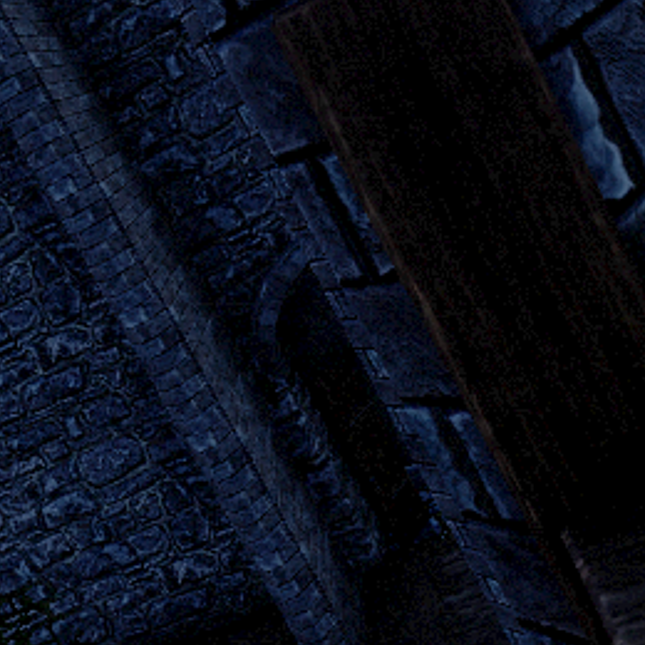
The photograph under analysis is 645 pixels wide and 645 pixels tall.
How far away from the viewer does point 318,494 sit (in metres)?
10.5

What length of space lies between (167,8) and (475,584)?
24.8ft

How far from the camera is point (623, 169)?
911 millimetres

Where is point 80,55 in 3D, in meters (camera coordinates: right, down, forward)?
(-2.89, -3.17, 8.85)

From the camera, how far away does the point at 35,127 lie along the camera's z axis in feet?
24.1

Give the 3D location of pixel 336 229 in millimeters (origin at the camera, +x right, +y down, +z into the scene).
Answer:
(15, -125, 1051)

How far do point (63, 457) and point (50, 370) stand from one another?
1230mm

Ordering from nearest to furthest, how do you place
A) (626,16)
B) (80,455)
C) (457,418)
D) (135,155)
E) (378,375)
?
(626,16), (457,418), (378,375), (135,155), (80,455)

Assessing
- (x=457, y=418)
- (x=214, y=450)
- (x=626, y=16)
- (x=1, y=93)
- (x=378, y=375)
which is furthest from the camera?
(x=214, y=450)

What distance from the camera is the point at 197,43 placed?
3.97 meters

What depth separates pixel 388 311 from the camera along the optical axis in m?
1.08

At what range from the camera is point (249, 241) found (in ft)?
31.7

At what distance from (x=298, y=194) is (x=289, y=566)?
8.47 m

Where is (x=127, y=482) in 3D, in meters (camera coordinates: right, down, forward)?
(-2.63, 2.07, 10.83)

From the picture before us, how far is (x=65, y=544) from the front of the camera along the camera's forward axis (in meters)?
11.2

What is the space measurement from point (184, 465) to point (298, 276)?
287 cm

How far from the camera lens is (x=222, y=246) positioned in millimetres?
9672

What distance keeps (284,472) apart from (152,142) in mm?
4196

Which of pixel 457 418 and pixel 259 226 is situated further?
pixel 259 226

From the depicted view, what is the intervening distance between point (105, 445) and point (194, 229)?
321cm

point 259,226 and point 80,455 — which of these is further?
point 80,455

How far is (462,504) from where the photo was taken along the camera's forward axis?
122 centimetres

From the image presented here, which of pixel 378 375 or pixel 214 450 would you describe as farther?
pixel 214 450
